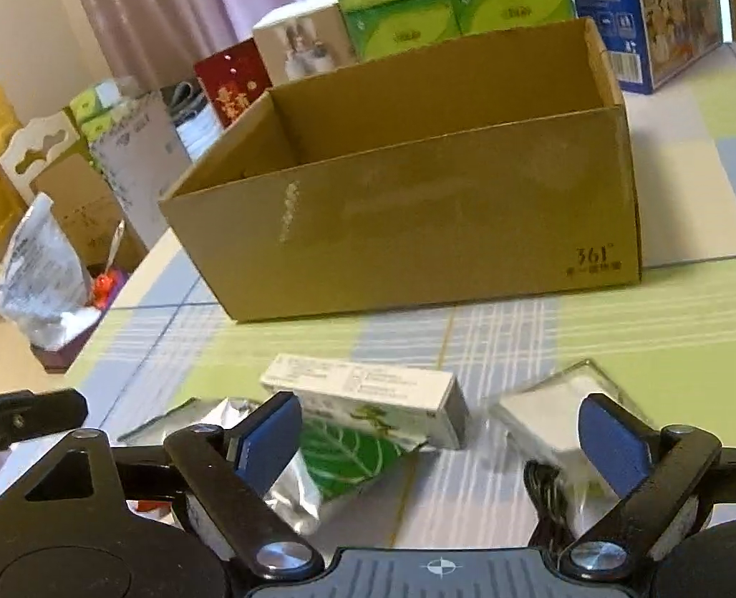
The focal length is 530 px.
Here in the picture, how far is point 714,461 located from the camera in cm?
7.5

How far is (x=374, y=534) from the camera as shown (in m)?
0.259

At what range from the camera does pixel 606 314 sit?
12.34 inches

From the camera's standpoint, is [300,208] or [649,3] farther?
[649,3]

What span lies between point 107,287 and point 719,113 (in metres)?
1.193

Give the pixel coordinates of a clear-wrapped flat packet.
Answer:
[557,412]

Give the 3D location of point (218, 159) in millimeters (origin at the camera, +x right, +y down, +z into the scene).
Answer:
(-132, -119, 444)

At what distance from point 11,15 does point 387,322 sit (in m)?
2.018

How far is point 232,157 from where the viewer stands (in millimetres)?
460

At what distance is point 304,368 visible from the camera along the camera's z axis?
32.1 cm

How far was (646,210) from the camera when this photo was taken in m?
0.370

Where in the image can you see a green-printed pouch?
(346, 455)

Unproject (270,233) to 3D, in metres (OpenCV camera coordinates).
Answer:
(-0.068, -0.045, 0.369)

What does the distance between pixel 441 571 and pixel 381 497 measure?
0.231 metres

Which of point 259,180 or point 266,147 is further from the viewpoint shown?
point 266,147

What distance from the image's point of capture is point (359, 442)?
0.903ft

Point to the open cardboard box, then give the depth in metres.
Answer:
(428, 208), 0.320 metres

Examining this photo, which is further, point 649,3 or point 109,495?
point 649,3

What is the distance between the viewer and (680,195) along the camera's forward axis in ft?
1.205

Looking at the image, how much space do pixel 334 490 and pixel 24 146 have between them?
61.09 inches

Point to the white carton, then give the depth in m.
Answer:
(371, 387), 0.289 m
